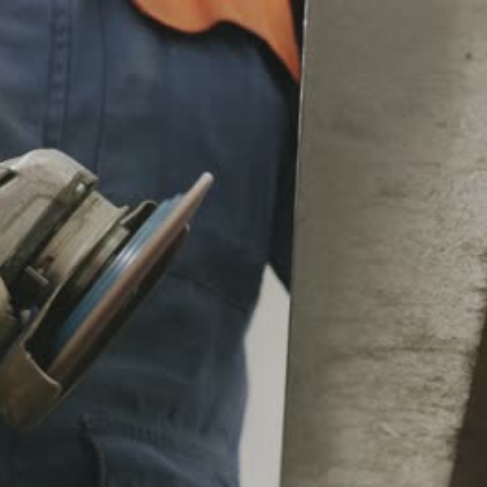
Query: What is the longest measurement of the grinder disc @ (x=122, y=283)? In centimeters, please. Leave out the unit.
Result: 11.8
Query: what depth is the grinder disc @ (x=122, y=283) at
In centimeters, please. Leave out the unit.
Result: 76.5
